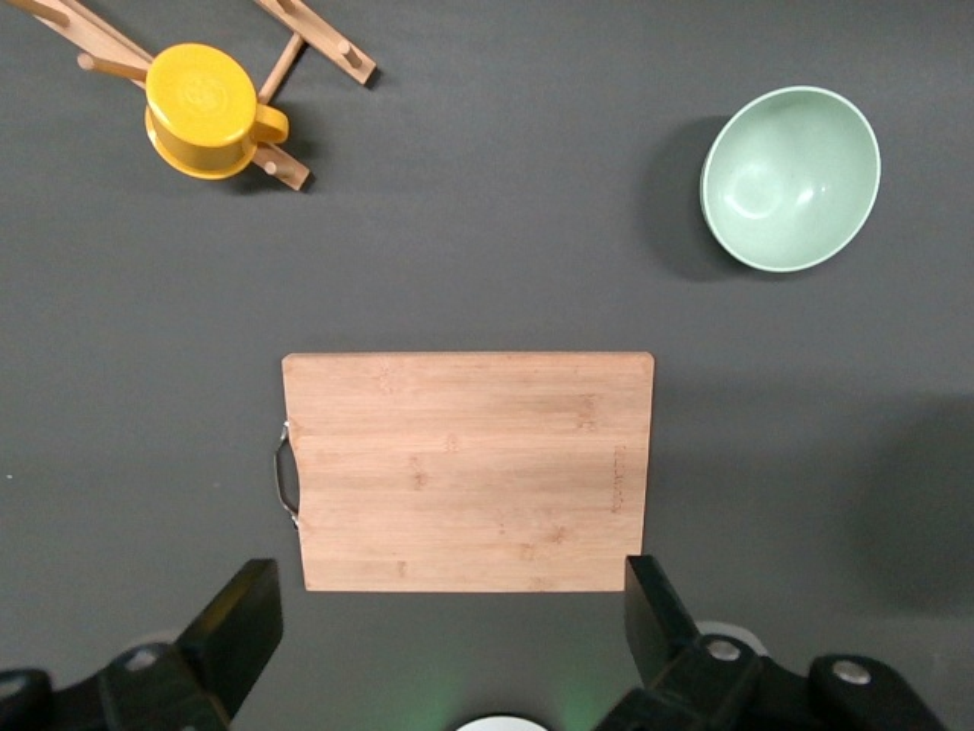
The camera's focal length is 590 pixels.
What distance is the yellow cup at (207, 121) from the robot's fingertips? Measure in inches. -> 14.4 inches.
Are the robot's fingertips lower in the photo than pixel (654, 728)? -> No.
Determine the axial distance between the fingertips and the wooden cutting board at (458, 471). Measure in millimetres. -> 381 millimetres.
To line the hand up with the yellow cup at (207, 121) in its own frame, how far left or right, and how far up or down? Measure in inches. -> Left 7.0 inches, up 8.2 inches.
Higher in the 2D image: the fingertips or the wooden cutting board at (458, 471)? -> The wooden cutting board at (458, 471).
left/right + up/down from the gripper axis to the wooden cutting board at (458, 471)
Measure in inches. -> Left 0.8 inches, down 2.5 inches.
